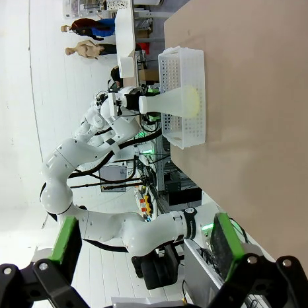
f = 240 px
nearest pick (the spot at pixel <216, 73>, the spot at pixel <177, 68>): The spot at pixel <216, 73>.
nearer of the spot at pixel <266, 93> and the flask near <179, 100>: The spot at pixel <266, 93>.
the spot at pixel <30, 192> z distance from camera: 162in.
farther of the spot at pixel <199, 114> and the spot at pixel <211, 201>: The spot at pixel <211, 201>.
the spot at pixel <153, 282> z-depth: 99in.
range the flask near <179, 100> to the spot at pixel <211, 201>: 19in.
